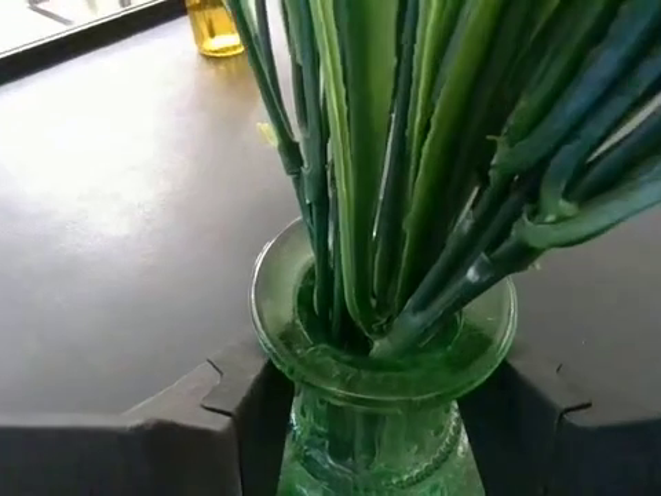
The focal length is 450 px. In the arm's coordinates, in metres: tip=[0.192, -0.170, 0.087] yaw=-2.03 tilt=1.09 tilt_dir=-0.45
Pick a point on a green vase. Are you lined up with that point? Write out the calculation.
Green vase: pixel (380, 372)
Where the gripper would land if lowered straight down: (374, 329)
Offset right in the picture ~ -0.001 m
Offset up in the picture ~ -0.023 m
Picture right, in the arm's axes = (cos(yaw), sin(yaw)) = (cos(-2.03), sin(-2.03)) = (-0.443, -0.896)
Picture up, in the arm's axes = (-sin(yaw), cos(yaw)) = (0.896, -0.443)
Move = offset right * picture right + offset up * picture up = -0.001 * (-0.443, -0.896) + (-0.023) * (0.896, -0.443) = (-0.020, 0.011) m
Target = tip + move = (0.192, -0.170) + (-0.020, 0.011) = (0.172, -0.159) m
Length of the move = sqrt((-0.020)**2 + 0.011**2) = 0.023 m
Lined up (within 0.02 m)? 0.023 >= 0.02, so no
